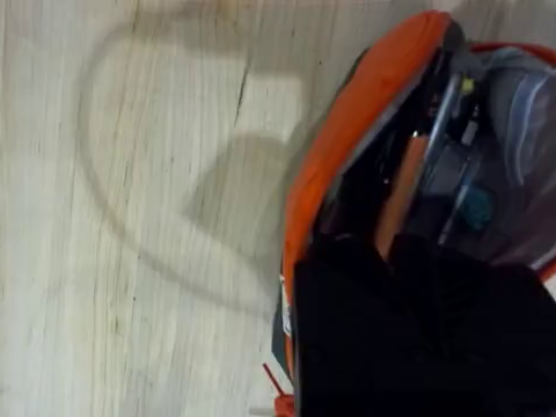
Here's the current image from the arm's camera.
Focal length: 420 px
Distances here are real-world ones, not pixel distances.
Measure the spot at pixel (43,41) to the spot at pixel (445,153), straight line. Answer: 23.1 cm
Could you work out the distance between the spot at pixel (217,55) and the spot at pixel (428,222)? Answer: 15.0 cm
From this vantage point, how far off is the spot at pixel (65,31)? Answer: 24.1 cm
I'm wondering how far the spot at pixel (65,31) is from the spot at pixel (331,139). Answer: 16.9 cm
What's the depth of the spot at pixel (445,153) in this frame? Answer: 21.8 cm
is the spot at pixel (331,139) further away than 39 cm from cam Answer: nope
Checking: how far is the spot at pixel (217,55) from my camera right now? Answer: 24.1 cm
